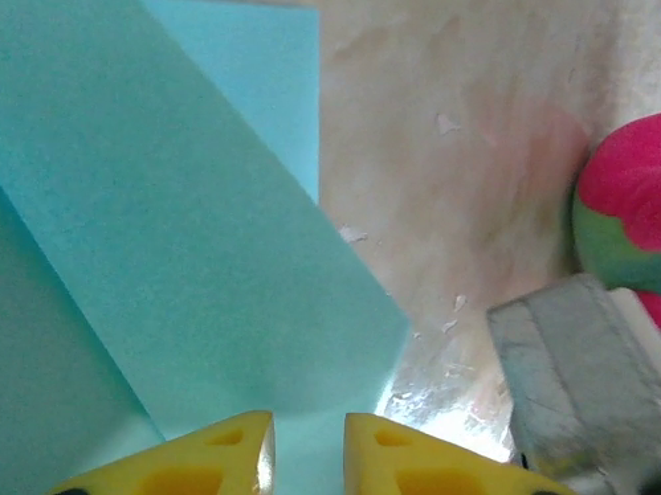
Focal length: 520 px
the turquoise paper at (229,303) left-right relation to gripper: left
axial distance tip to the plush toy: 0.14 metres
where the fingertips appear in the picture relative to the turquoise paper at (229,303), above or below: below
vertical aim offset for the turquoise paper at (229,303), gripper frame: up by 0.02 metres
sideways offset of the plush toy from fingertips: right by 0.15 metres
